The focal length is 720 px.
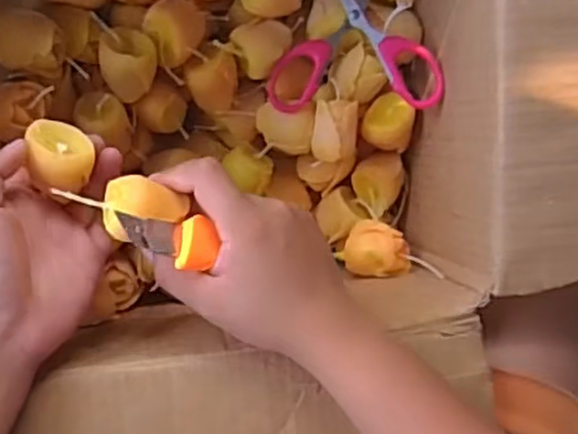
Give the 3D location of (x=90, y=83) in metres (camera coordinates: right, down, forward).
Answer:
(-0.134, -0.089, 0.474)

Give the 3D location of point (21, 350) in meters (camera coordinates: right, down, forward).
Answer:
(-0.138, 0.068, 0.353)

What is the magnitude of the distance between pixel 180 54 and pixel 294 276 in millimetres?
181

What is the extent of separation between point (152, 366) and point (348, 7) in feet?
0.867

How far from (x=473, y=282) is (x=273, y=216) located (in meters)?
0.153

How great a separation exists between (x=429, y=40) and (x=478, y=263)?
15.6 centimetres

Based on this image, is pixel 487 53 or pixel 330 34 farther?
pixel 330 34

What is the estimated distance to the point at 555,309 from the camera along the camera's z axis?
1.621 feet

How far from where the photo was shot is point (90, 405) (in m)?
0.379

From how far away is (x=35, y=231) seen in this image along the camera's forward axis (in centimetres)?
38.8

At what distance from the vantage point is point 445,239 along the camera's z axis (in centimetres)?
49.8

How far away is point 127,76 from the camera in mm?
452

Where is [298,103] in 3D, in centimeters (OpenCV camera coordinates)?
(0.5, -7.6, 49.4)

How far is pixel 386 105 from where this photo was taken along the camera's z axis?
0.510 metres

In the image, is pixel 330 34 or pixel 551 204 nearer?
pixel 551 204

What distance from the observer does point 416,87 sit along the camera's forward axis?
0.524 metres

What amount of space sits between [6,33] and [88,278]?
16.3 cm

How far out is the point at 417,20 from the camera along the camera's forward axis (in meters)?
0.504

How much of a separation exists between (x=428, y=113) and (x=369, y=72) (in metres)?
0.051

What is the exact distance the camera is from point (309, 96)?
48.9cm
